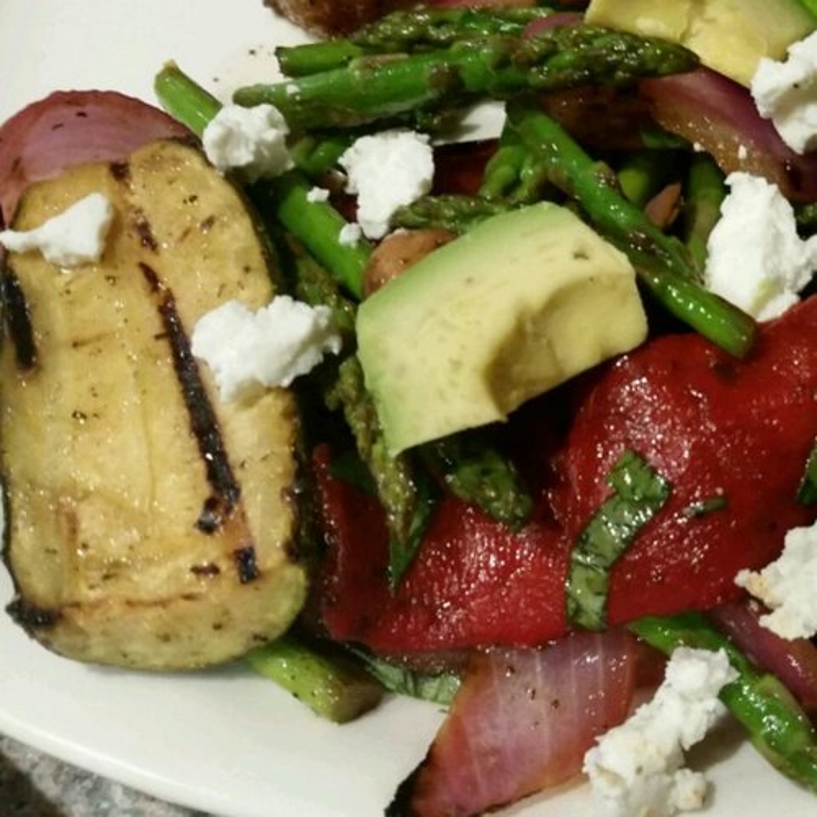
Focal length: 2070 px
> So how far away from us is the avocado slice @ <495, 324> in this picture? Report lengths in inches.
16.5
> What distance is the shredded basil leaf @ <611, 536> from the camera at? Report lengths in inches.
16.9
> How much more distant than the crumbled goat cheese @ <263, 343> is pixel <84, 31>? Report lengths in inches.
4.8
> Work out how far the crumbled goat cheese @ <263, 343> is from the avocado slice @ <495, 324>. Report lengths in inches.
2.0
